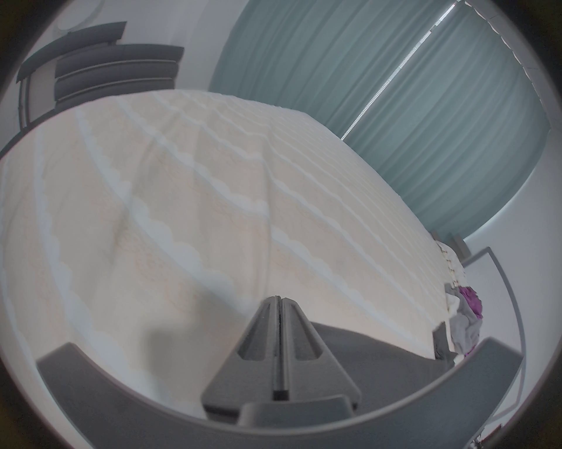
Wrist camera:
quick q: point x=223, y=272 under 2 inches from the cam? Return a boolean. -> false
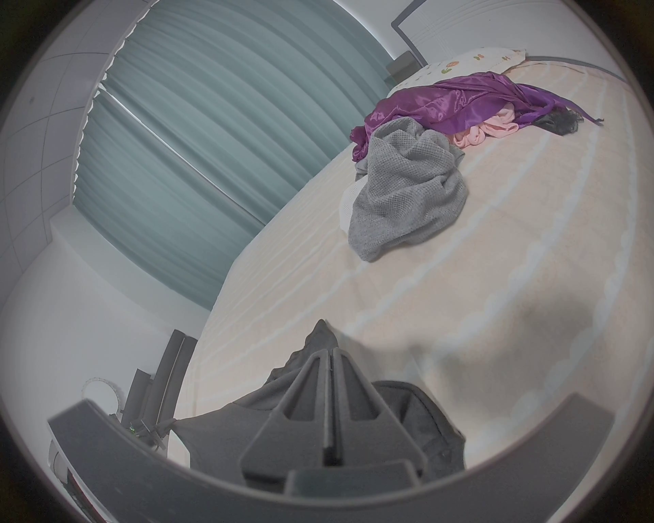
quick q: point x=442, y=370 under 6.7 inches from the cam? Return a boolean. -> true
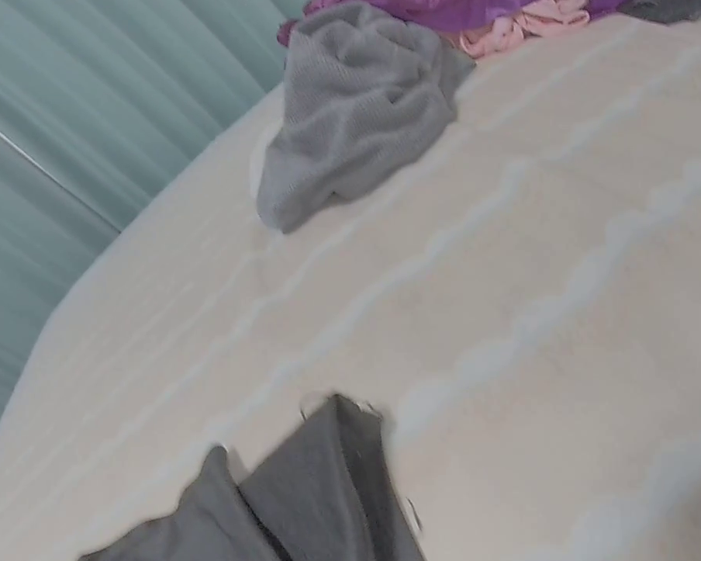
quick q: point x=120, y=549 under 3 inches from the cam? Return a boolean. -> false
